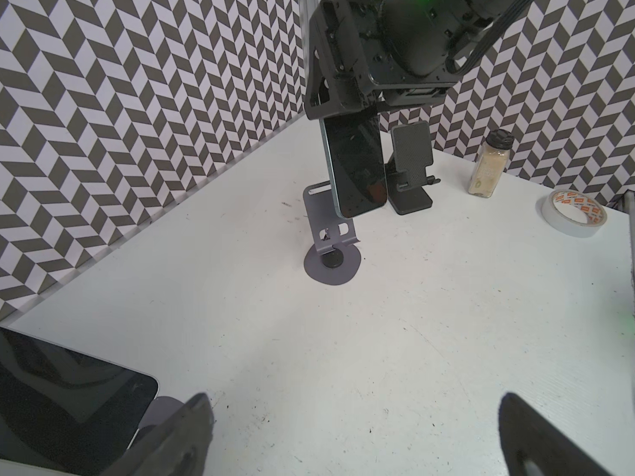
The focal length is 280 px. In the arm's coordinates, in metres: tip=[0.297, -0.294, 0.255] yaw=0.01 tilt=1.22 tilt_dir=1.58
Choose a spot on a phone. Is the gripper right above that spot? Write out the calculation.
Phone: pixel (357, 172)
Going straight down, the gripper lands: below the image
Gap right in the image: about 0.011 m
Gap up in the image: about 0.218 m
Image right, in the arm's axes = (cos(yaw), sin(yaw)) = (cos(0.01), sin(0.01)) = (1.000, 0.010)
Image up, in the arm's axes = (-sin(yaw), cos(yaw)) = (-0.010, 1.000)
Move = gap right * image right + gap up * image up = 0.011 * (1.000, 0.010) + 0.218 * (-0.010, 1.000) = (0.009, 0.218) m
Goal = tip + move = (0.297, -0.294) + (0.009, 0.218) = (0.306, -0.076) m
Distance to move = sqrt(0.009^2 + 0.218^2) = 0.218 m
Lined up (within 0.02 m)? 0.218 >= 0.02, so no
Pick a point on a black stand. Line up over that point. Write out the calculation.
Black stand: pixel (411, 157)
Going straight down, the gripper lands: below the image
Gap right in the image: about 0.104 m
Gap up in the image: about 0.388 m
Image right, in the arm's axes = (cos(yaw), sin(yaw)) = (cos(0.01), sin(0.01)) = (1.000, 0.010)
Image up, in the arm's axes = (-sin(yaw), cos(yaw)) = (-0.010, 1.000)
Move = gap right * image right + gap up * image up = 0.104 * (1.000, 0.010) + 0.388 * (-0.010, 1.000) = (0.100, 0.389) m
Goal = tip + move = (0.297, -0.294) + (0.100, 0.389) = (0.397, 0.095) m
Distance to move = sqrt(0.100^2 + 0.389^2) = 0.402 m
Lined up to begin with (within 0.02 m)? 0.402 >= 0.02, so no
